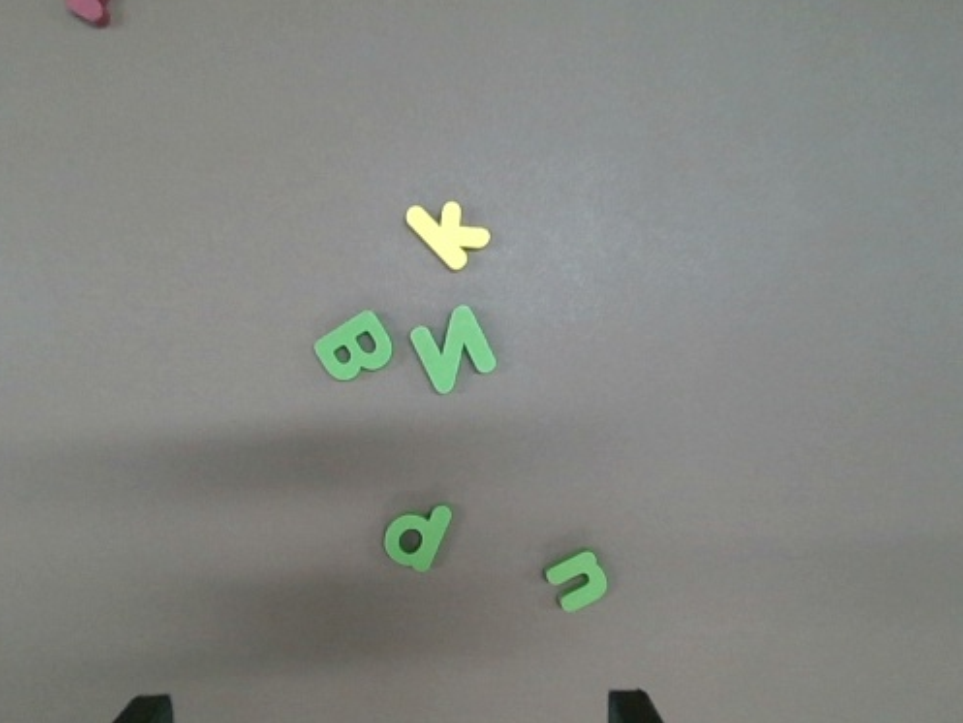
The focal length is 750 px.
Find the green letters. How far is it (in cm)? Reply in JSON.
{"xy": [434, 534], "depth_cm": 33.8}
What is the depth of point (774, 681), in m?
0.353
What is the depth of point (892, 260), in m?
0.329
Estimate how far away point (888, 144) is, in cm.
32.3
